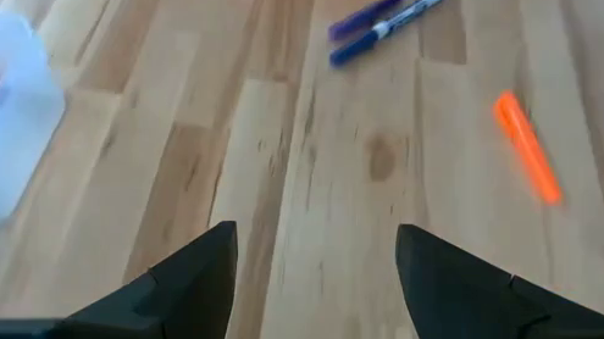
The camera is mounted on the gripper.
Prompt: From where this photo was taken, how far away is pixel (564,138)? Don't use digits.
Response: Thirty centimetres

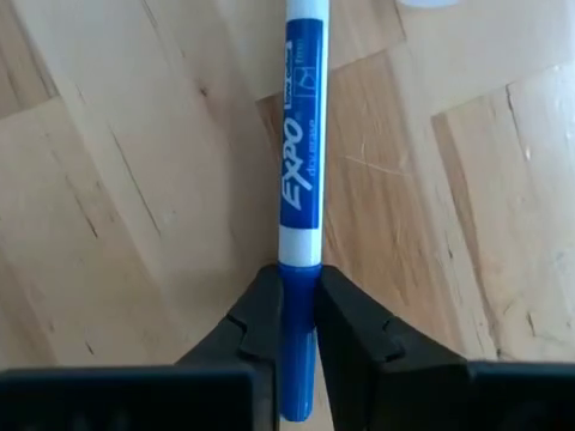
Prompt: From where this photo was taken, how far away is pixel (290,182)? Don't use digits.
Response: Nine centimetres

